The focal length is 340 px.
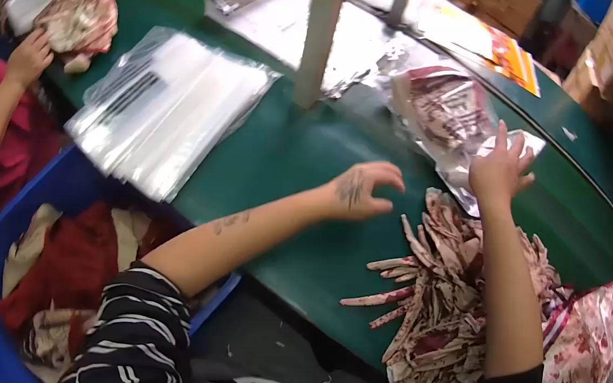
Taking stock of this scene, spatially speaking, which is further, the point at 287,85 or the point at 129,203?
the point at 129,203

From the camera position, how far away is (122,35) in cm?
71.0

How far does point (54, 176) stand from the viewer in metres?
0.688

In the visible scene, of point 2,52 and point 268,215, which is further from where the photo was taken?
point 2,52

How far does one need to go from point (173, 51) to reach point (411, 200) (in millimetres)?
566

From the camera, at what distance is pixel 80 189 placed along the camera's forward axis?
2.492ft

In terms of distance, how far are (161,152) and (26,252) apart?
431mm

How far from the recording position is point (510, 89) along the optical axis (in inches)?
31.17

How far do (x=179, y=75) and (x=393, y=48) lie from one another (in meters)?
0.534

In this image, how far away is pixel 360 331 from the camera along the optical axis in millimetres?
495

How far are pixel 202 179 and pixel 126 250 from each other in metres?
0.325

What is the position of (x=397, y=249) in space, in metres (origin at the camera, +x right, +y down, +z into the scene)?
(0.156, 0.099, 0.553)

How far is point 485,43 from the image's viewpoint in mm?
879

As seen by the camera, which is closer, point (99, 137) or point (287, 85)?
point (99, 137)

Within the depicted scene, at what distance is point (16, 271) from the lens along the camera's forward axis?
21.00 inches

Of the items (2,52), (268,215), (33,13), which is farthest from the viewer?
(2,52)

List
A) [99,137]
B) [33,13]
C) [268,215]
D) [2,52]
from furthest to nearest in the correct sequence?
[2,52] > [33,13] > [99,137] > [268,215]

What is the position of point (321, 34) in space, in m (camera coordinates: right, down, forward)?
(0.028, -0.247, 0.487)

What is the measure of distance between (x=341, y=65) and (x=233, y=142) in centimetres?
32.0

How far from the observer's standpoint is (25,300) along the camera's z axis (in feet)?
1.726

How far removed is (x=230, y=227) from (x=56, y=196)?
641 millimetres

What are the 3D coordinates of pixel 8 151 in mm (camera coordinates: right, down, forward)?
(-654, -76, 516)

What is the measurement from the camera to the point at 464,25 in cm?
88.5
